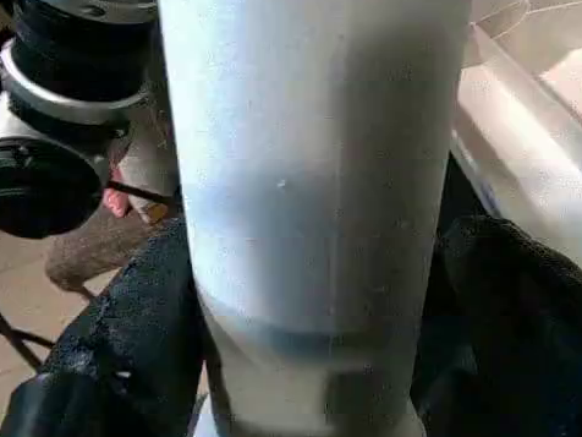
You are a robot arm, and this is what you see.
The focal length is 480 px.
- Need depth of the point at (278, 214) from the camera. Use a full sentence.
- The point at (278, 214) appears at a camera distance of 6.4 centimetres.
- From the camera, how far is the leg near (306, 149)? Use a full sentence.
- Relative to the camera, the leg near (306, 149) sits at a depth of 5.9 centimetres.
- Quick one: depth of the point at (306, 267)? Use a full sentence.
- By my estimate, the point at (306, 267) is 6.8 centimetres from the camera.
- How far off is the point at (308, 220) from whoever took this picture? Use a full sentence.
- Looking through the camera, the point at (308, 220) is about 6.4 centimetres away.
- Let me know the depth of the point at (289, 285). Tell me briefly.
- The point at (289, 285) is at a depth of 6.9 centimetres.
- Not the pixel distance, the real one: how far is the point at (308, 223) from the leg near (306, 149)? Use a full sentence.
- The Euclidean distance from the point at (308, 223) to the leg near (306, 149) measures 1.0 centimetres.
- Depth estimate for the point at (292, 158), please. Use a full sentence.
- From the viewpoint of this photo, the point at (292, 158) is 6.0 centimetres away.
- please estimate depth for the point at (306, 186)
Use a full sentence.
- The distance from the camera to the point at (306, 186) comes out to 6.2 centimetres.
